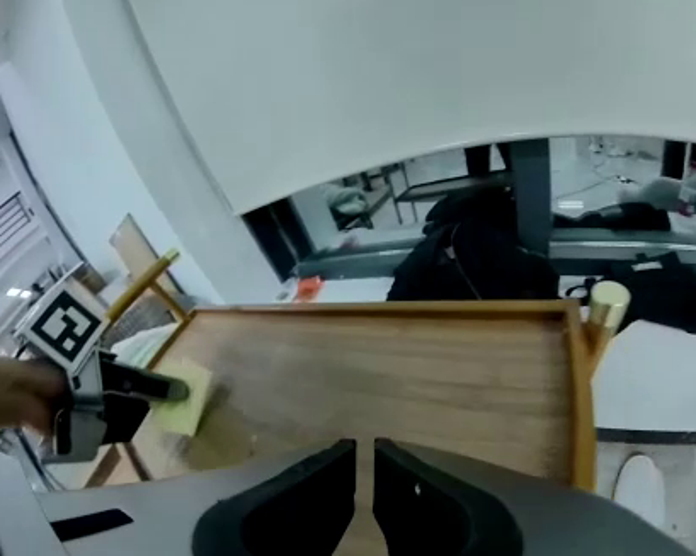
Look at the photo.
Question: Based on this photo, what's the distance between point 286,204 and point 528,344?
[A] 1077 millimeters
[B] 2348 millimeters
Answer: A

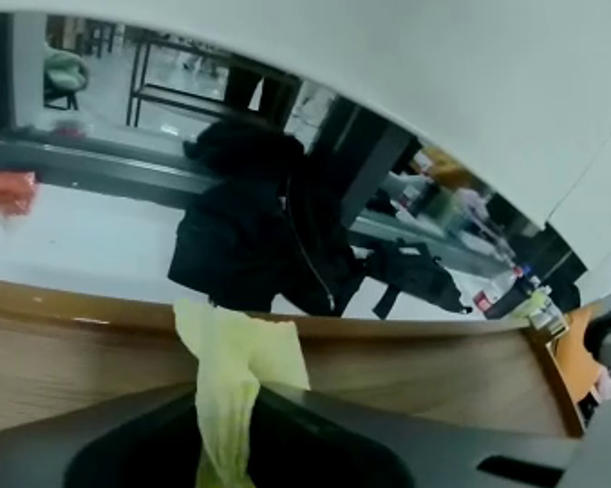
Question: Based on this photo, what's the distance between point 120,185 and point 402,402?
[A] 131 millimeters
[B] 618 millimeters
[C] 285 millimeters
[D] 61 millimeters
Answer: B

